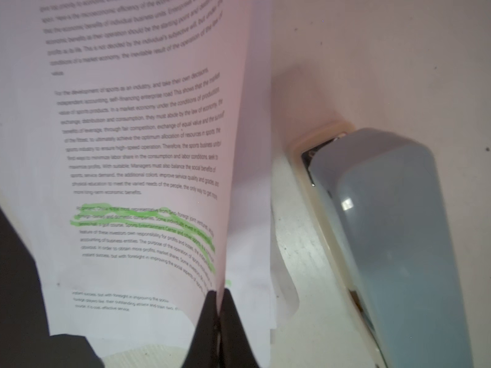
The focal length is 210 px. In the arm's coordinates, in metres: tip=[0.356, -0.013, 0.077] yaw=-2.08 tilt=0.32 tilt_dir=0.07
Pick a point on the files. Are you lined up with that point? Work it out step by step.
Files: at (140, 159)
Spot straight below the gripper: (230, 237)
Offset right in the picture ≈ -0.068 m
Offset up in the picture ≈ 0.054 m
Picture right, in the arm's axes = (cos(yaw), sin(yaw)) = (cos(-2.08), sin(-2.08)) = (-0.487, -0.873)
Picture up, in the arm's axes = (-sin(yaw), cos(yaw)) = (0.873, -0.487)
Move = offset right × picture right + offset up × picture up = -0.068 × (-0.487, -0.873) + 0.054 × (0.873, -0.487) = (0.080, 0.033) m
Goal = tip + move = (0.356, -0.013) + (0.080, 0.033) = (0.436, 0.020) m
Distance to move = √(0.080² + 0.033²) = 0.087 m
Lined up (within 0.02 m)? 0.087 ≥ 0.02, so no
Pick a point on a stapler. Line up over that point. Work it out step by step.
Stapler: at (379, 223)
Spot straight below the gripper: (230, 237)
Offset right in the picture ≈ 0.064 m
Offset up in the picture ≈ 0.039 m
Picture right, in the arm's axes = (cos(yaw), sin(yaw)) = (cos(-2.08), sin(-2.08)) = (-0.487, -0.873)
Picture up, in the arm's axes = (-sin(yaw), cos(yaw)) = (0.873, -0.487)
Move = offset right × picture right + offset up × picture up = 0.064 × (-0.487, -0.873) + 0.039 × (0.873, -0.487) = (0.003, -0.075) m
Goal = tip + move = (0.356, -0.013) + (0.003, -0.075) = (0.359, -0.088) m
Distance to move = √(0.003² + (-0.075)²) = 0.075 m
Lined up before the move (within 0.02 m)? 0.075 ≥ 0.02, so no
